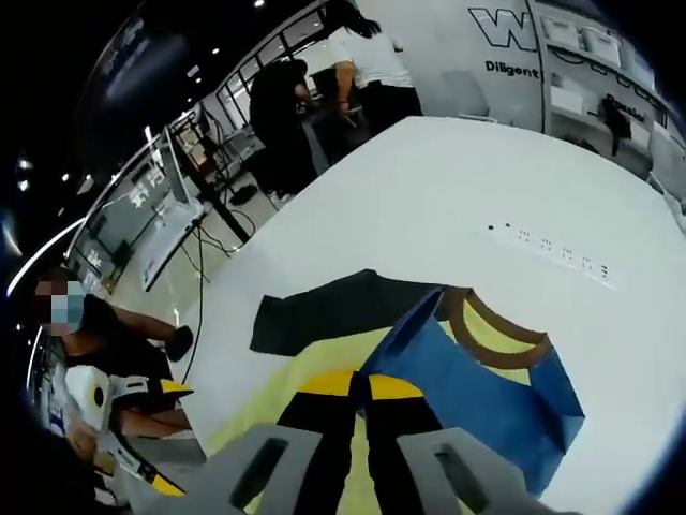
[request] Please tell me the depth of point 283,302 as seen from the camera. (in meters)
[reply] 0.354 meters
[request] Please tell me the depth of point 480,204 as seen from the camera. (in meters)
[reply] 0.360 meters
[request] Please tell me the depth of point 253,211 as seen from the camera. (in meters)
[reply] 2.435 meters
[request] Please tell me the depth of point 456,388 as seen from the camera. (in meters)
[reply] 0.184 meters
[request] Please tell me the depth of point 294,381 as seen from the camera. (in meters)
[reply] 0.261 meters
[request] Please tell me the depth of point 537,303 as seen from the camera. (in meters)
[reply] 0.222 meters
